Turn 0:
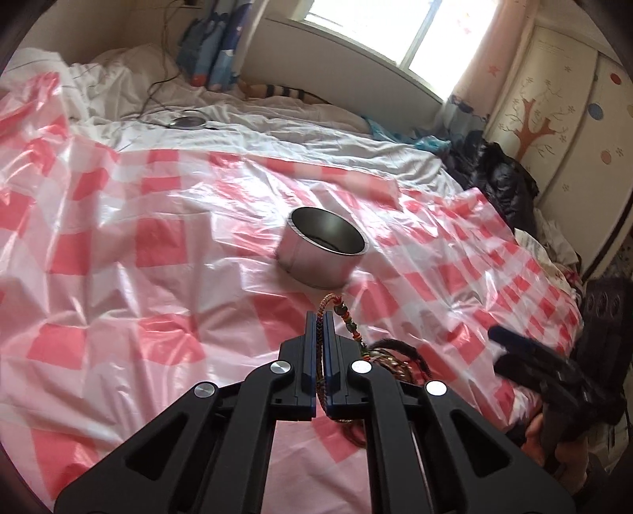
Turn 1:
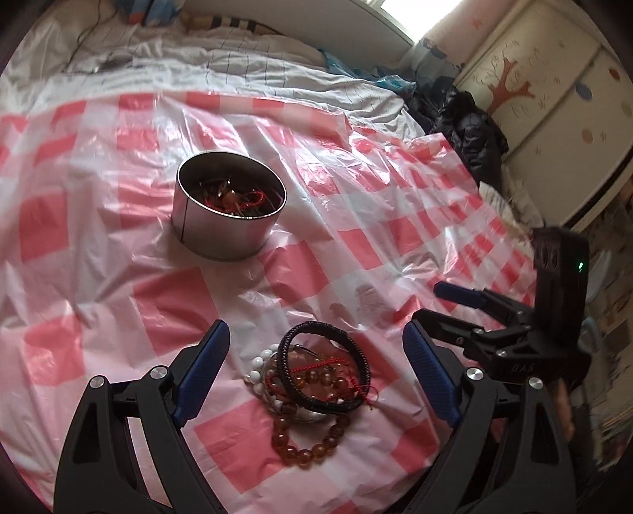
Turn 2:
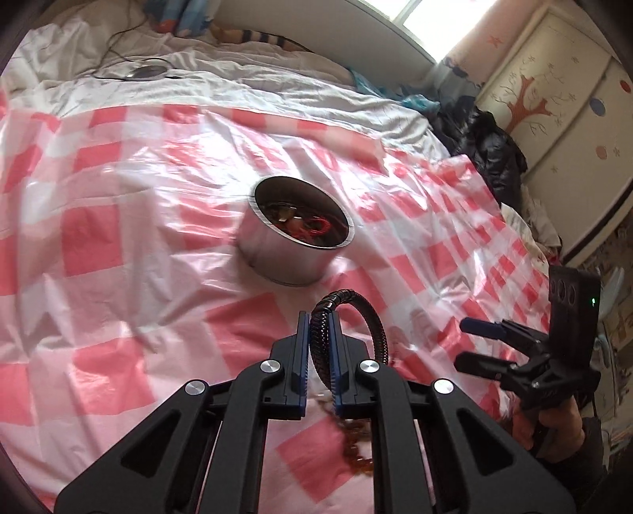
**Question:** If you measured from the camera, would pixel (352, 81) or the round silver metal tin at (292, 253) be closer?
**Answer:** round silver metal tin at (292, 253)

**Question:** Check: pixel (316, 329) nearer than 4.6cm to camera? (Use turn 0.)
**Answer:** Nope

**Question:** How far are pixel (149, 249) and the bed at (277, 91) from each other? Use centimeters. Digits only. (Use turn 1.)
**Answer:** 48.4

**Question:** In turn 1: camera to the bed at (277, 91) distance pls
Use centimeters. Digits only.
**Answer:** 46.4

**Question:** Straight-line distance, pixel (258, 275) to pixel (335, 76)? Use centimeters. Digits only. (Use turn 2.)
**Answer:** 93.6

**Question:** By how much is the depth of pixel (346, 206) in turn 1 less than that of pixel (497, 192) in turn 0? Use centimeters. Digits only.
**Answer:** 46.1

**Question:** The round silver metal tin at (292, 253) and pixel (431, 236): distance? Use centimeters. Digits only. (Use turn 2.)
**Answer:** 27.3

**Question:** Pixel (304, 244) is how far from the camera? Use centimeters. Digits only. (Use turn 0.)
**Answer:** 24.4

